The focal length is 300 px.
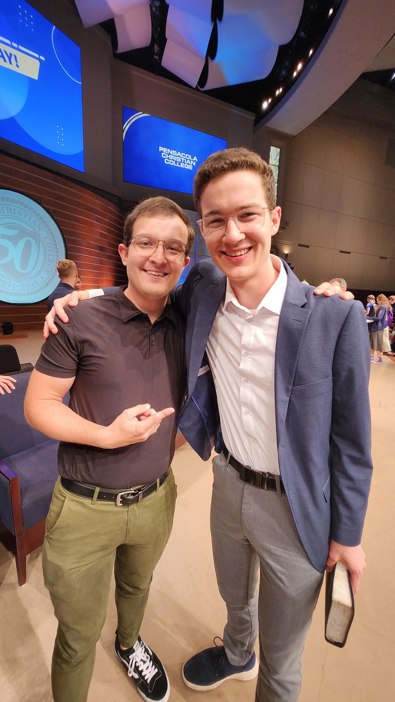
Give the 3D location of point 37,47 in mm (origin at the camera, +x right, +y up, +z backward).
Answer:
(-2947, 5577, -5562)

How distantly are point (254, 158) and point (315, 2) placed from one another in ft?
29.3

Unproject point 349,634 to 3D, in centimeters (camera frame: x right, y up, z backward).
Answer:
(85, -159, -169)

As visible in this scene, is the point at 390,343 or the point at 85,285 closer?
the point at 85,285

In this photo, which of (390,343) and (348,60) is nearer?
(348,60)

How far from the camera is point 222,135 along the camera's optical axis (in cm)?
1006

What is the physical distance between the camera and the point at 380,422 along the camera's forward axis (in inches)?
174

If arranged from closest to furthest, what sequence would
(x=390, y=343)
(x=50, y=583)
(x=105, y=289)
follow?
(x=50, y=583) < (x=105, y=289) < (x=390, y=343)

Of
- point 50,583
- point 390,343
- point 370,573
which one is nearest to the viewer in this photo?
point 50,583

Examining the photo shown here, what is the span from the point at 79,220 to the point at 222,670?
293 inches

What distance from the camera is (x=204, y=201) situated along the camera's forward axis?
104 cm

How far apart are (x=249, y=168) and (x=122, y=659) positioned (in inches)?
87.5

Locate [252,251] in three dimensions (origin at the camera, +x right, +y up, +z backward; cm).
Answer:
(18, 33, -100)

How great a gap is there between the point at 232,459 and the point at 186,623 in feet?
4.06

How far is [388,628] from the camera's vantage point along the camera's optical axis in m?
1.72

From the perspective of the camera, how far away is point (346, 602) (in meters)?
0.84

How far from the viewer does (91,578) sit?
113 centimetres

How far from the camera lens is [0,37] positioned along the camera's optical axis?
4988 mm

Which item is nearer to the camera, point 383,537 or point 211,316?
point 211,316

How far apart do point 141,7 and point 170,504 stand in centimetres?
935

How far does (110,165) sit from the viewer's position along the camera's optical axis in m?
7.82

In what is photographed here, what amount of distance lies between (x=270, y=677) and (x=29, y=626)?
1.31 metres

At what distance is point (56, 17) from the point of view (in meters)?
5.90
